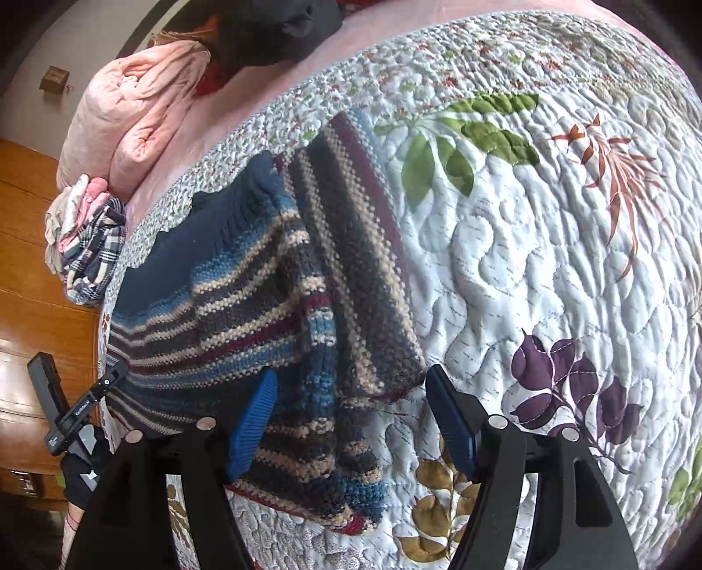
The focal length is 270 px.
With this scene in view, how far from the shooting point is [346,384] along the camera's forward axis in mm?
115

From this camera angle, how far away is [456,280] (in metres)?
0.122

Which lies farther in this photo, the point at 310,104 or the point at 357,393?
the point at 310,104

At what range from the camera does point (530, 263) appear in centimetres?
10.5

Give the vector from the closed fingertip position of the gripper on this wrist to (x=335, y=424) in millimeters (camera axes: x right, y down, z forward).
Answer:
(-9, 23, -12)

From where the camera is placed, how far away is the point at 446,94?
14.3 centimetres

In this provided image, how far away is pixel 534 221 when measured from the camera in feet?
0.349

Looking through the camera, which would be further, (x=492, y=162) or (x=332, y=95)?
(x=332, y=95)

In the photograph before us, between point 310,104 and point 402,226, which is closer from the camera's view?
point 402,226

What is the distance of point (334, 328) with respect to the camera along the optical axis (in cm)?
12.6

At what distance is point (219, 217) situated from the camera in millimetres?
197

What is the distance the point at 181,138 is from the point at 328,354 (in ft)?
2.272

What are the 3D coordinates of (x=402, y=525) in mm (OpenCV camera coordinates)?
(28, 124, 106)

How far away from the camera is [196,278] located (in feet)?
0.609

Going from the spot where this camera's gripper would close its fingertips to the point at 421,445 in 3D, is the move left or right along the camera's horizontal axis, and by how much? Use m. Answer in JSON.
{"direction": "right", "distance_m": 0.034}

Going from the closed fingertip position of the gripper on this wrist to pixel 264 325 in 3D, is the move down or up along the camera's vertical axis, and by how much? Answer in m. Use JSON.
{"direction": "up", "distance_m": 0.021}

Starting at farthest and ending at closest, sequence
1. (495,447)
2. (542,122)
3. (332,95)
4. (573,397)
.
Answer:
(332,95), (542,122), (573,397), (495,447)

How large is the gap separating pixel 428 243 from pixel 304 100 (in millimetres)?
225

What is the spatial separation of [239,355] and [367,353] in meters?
0.091

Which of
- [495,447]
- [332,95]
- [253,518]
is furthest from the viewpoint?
[332,95]

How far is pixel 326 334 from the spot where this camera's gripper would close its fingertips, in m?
0.024

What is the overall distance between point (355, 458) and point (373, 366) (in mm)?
49

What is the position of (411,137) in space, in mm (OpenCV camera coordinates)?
(39, -106, 151)

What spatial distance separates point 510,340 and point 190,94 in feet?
3.229

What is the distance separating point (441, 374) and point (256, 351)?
10.6cm

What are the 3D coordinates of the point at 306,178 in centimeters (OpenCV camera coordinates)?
(-2.8, -7.5, 15.4)

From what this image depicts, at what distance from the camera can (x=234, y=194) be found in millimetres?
192
